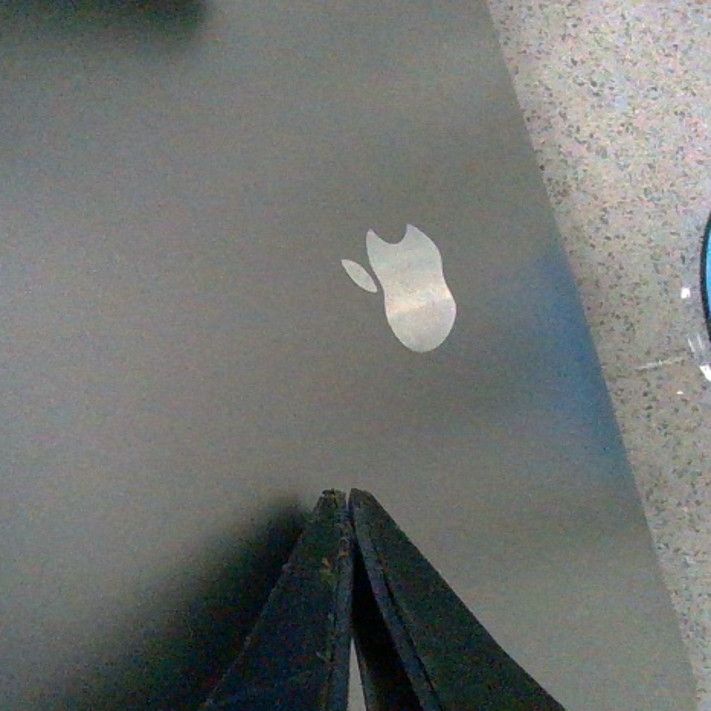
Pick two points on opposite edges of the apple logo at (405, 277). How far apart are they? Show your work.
Physical size ≈ 2.9 cm
Opposite edges: (369, 231), (449, 333)
Apparent size = √((449 − 369)² + (333 − 231)²) = 130 px
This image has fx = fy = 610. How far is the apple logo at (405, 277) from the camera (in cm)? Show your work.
Depth = focal length × physical size ÷ apparent size = 610 × 2.9 ÷ 130 = 13.6 cm
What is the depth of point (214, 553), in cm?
9.4
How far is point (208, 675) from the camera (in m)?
0.090
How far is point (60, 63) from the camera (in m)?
0.095
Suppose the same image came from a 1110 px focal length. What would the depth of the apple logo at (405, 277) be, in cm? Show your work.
Depth = focal length × physical size ÷ apparent size = 1110 × 2.9 ÷ 130 = 24.8 cm
